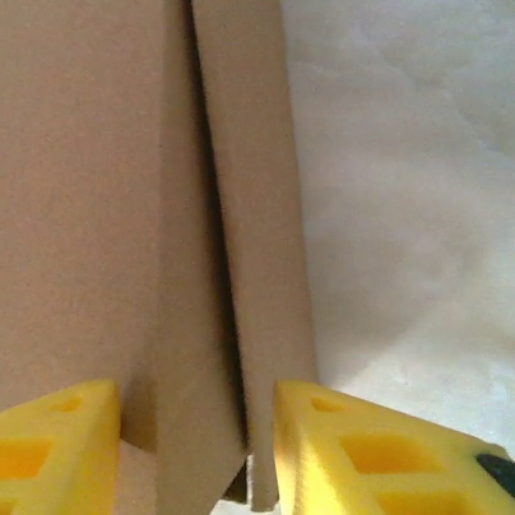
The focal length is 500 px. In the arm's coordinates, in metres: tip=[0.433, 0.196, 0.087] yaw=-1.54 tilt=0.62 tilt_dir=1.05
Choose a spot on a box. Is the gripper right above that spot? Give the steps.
Box: pixel (50, 203)
Going straight down, the gripper lands at: (244, 363)
Gap right in the picture ≈ -0.042 m
Gap up in the picture ≈ 0.034 m
Picture right, in the arm's axes = (cos(yaw), sin(yaw)) = (cos(-1.54), sin(-1.54)) = (0.031, -1.000)
Picture up, in the arm's axes = (-sin(yaw), cos(yaw)) = (1.000, 0.031)
Move = gap right × picture right + gap up × picture up = -0.042 × (0.031, -1.000) + 0.034 × (1.000, 0.031) = (0.033, 0.043) m
Goal = tip + move = (0.433, 0.196) + (0.033, 0.043) = (0.466, 0.239) m
Length of the move = √(0.033² + 0.043²) = 0.054 m
Lined up (within 0.02 m)? 0.054 ≥ 0.02, so no
